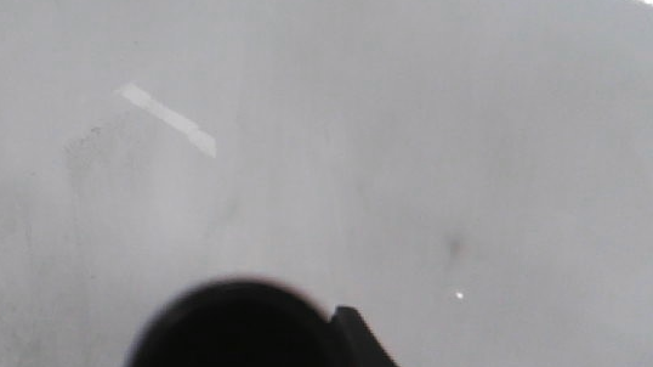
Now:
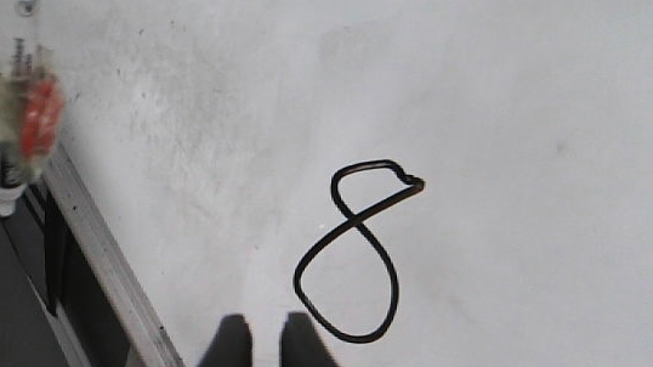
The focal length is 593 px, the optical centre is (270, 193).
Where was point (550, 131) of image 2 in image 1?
[425, 222]
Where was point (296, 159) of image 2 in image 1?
[79, 349]
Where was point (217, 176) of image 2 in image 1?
out of view
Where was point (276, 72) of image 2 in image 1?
[18, 219]
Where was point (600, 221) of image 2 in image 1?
[547, 355]
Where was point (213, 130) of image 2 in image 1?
out of view
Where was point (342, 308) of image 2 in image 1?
out of view
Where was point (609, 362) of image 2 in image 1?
out of view
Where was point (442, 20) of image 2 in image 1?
[222, 86]
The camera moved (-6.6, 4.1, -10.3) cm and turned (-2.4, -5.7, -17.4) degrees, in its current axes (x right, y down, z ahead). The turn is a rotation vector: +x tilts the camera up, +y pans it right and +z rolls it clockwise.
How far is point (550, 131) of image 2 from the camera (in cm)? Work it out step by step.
Same point in image 1: (425, 222)
Lens distortion: small
Corrected for the turn = (425, 222) rotated by (2.4, 5.7, 17.4) degrees = (476, 253)
Disparity in y = 253 - 131 = 122 px
Pixels from centre = 253 - 193 = 60 px
Depth = (focal length · move down - pixels from centre · move ahead) / disparity = (593 · 4.1 - 60 · (-10.3)) / 122 = (2431.3 - (-618)) / 122 = 3049.3 / 122 = 25.0 cm
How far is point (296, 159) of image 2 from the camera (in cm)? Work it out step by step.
Same point in image 1: (79, 349)
Lens distortion: small
Corrected for the turn = (79, 349) rotated by (2.4, 5.7, 17.4) degrees = (110, 266)
Disparity in x = 110 - 296 = -186 px
Pixels from centre = 110 - 270 = -160 px
Depth = (focal length · move right - pixels from centre · move ahead) / disparity = (593 · (-6.6) - (-160) · (-10.3)) / (-186) = (-3913.8 - 1648) / (-186) = -5561.8 / (-186) = 29.9 cm
